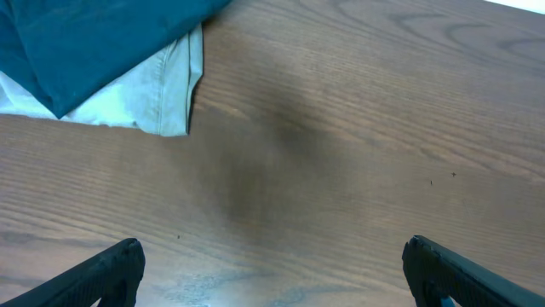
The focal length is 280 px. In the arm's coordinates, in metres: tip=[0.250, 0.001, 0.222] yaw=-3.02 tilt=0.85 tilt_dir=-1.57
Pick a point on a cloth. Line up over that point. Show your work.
Cloth: pixel (142, 101)
Where the gripper would land: (245, 260)
Gap right in the image ≈ -0.131 m
Gap up in the image ≈ 0.172 m
Image right, in the arm's axes = (cos(yaw), sin(yaw)) = (cos(-3.02), sin(-3.02)) = (-0.993, -0.121)
Image up, in the arm's axes = (-sin(yaw), cos(yaw)) = (0.121, -0.993)
Move = gap right · image right + gap up · image up = -0.131 · (-0.993, -0.121) + 0.172 · (0.121, -0.993) = (0.151, -0.155) m
Target = tip + move = (0.250, 0.001) + (0.151, -0.155) = (0.401, -0.154) m
Length of the move = √(0.151² + (-0.155)²) = 0.216 m
Lined up already (within 0.02 m)? 0.216 ≥ 0.02, so no
